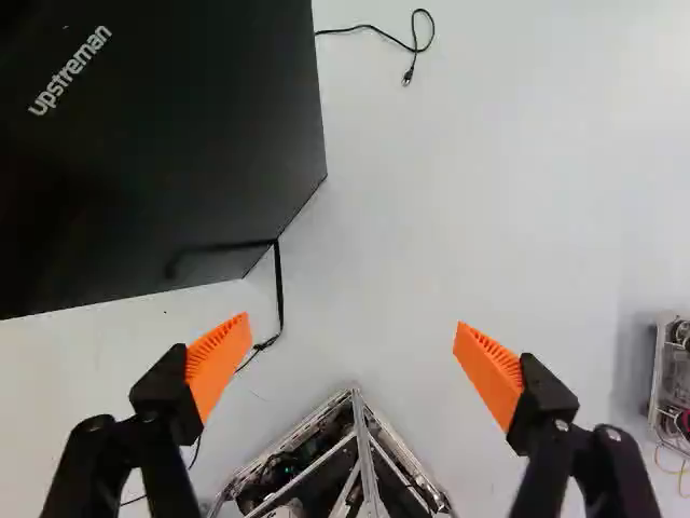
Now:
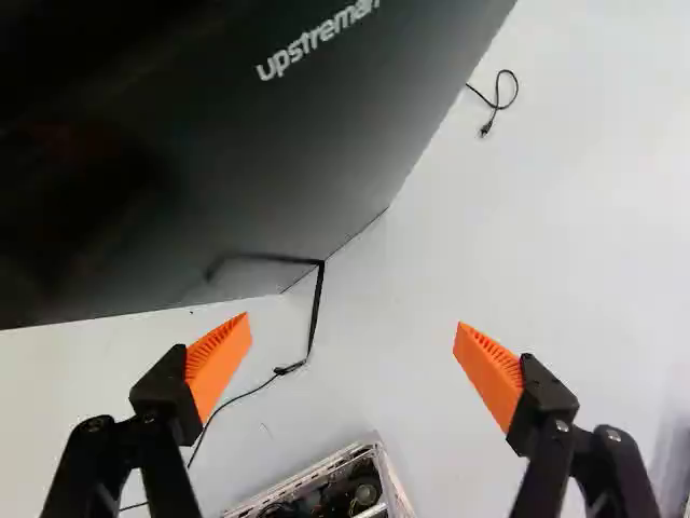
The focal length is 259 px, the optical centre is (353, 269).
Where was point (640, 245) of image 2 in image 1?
[577, 162]
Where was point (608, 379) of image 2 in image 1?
[560, 293]
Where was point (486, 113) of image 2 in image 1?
[407, 58]
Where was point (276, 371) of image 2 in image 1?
[256, 348]
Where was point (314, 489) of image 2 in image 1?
[309, 437]
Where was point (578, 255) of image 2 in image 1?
[517, 184]
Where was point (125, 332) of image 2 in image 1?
[109, 342]
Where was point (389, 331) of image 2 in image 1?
[351, 291]
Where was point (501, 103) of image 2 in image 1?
[420, 45]
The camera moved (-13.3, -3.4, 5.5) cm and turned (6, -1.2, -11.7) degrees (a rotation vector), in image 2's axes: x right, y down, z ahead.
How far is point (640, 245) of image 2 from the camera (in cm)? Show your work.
In image 1: (577, 162)
Lens distortion: too large to triangulate
Depth: about 94.8 cm
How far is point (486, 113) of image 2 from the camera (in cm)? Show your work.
In image 1: (407, 58)
Lens distortion: small
Without the rotation = (407, 58) rotated by (-6, 1.2, 11.7) degrees = (445, 113)
Shift in x = 445 - 486 = -41 px
Pixels from centre = 445 - 353 = 92 px
Depth = (focal length * move right - pixels from centre * move ahead) / shift = (259 * (-13.3) - 92 * 5.5) / (-41) = (-3444.7 - 506) / (-41) = -3950.7 / (-41) = 96.4 cm
